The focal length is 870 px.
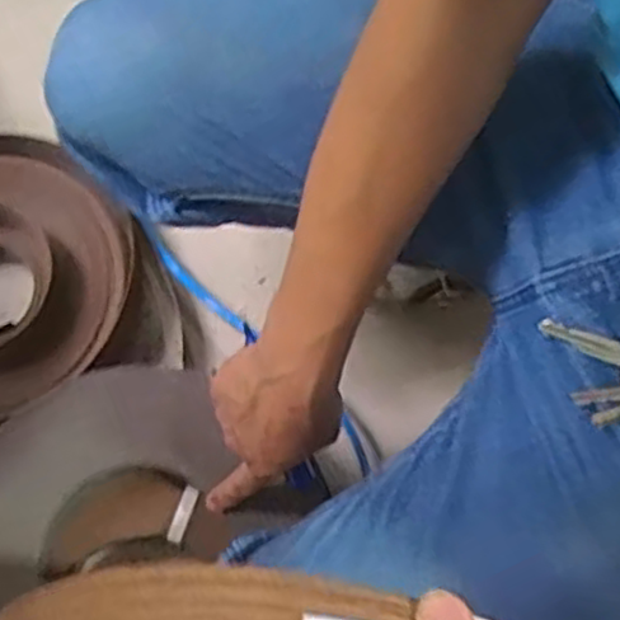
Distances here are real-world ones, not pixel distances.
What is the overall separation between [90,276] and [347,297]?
1.111ft

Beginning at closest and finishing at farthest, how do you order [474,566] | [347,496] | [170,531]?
[474,566] < [347,496] < [170,531]

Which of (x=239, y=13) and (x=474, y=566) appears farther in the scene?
(x=239, y=13)

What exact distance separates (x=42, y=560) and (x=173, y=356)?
224 millimetres

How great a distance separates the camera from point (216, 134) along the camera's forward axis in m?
0.515

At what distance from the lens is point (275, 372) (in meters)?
0.549

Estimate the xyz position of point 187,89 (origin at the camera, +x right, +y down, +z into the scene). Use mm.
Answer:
(-73, -129, 503)

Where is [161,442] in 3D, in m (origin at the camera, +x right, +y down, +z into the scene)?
(-0.119, 0.106, 0.682)

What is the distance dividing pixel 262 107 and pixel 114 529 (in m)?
0.379

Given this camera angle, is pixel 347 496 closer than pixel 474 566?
No

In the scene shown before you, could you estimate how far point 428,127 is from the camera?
445mm

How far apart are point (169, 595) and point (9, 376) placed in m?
0.461

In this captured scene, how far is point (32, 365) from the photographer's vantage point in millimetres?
743

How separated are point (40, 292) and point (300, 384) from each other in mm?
319

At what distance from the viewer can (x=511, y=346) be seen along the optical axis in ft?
1.707

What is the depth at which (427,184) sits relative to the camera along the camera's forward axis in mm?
464

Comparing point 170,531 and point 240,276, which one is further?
point 240,276

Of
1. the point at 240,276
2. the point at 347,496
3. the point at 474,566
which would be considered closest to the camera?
the point at 474,566

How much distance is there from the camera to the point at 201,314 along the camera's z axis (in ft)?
2.625

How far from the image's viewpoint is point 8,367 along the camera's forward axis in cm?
73.6

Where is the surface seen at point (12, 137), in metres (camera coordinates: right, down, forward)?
(-0.286, -0.165, 0.800)

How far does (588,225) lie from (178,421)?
1.137 ft

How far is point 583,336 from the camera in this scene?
1.573ft
